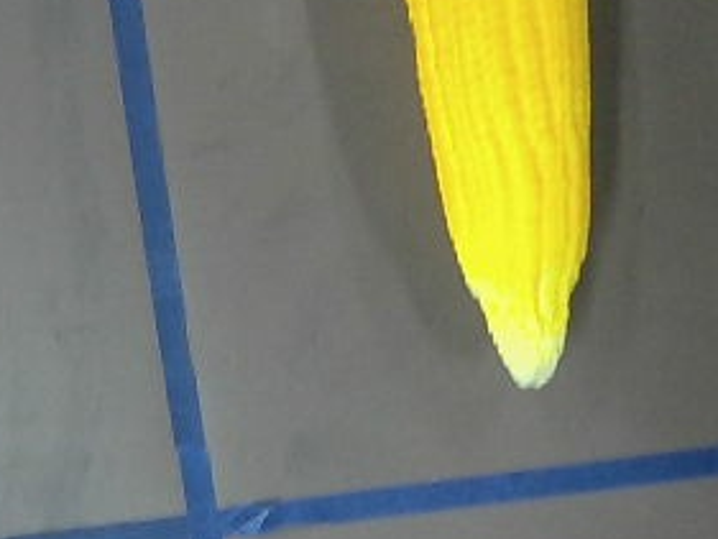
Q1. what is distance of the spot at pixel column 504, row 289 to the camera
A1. 344mm.

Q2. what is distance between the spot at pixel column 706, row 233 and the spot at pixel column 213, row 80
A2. 161mm.

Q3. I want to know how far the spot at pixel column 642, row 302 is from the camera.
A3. 380mm.

